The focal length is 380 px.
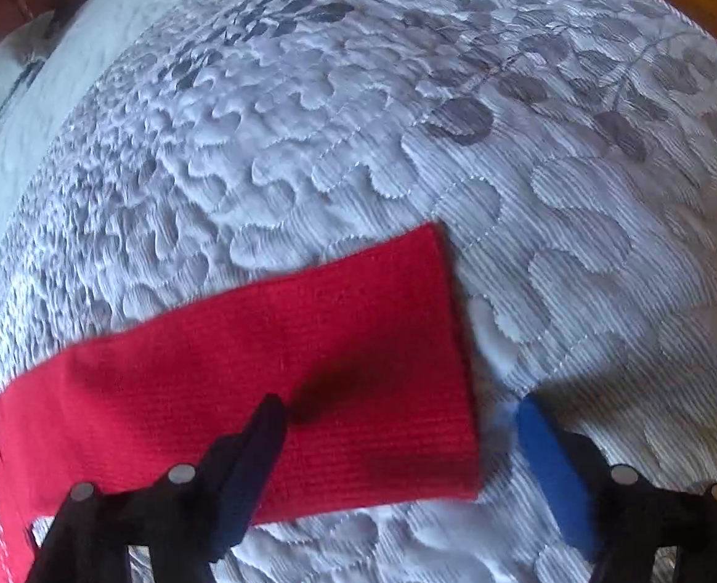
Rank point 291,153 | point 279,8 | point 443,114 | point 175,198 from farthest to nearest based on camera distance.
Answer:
point 279,8, point 175,198, point 291,153, point 443,114

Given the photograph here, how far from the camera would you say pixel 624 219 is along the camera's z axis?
0.308 feet

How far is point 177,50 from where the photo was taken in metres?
0.244

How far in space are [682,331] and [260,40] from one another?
252 millimetres

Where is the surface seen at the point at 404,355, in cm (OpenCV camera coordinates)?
(1.3, 1.9, 11.1)

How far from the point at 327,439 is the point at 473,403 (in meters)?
0.046

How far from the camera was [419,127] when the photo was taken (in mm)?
128

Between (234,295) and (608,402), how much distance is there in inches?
5.16

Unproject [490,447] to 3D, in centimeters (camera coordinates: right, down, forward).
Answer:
(3.7, 4.4, 9.7)

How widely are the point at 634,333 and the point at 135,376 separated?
0.194 meters

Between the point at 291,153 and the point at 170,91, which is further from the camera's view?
the point at 170,91

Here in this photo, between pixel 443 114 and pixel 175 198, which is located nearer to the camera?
pixel 443 114

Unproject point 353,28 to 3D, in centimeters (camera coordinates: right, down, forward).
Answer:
(-0.7, -13.8, 16.5)

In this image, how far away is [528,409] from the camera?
0.089m

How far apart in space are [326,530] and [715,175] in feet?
0.604

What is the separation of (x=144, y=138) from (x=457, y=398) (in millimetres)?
239

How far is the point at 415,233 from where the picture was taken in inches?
4.65

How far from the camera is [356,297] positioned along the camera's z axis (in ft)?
0.397

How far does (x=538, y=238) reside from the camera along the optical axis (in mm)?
103

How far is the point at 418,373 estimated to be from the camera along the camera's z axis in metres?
0.108

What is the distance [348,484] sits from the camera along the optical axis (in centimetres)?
10.6

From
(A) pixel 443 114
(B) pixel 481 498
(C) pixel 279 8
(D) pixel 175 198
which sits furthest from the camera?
(C) pixel 279 8

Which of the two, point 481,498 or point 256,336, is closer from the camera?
point 481,498
